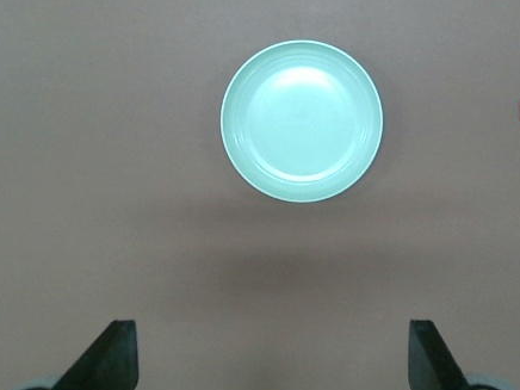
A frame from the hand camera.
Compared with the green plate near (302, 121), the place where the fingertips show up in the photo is lower.
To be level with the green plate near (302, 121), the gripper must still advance 42.3cm.
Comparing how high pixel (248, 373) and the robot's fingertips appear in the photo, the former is lower.
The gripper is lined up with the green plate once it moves 0.9cm right and 6.9cm up.
